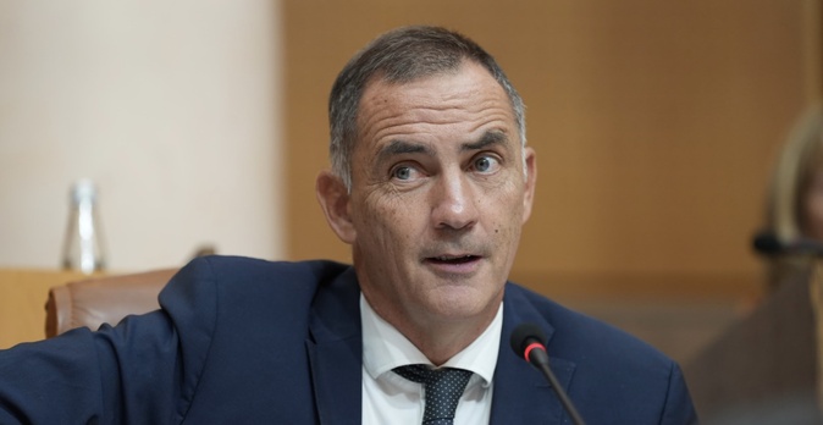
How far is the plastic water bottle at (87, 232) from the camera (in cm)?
970.3
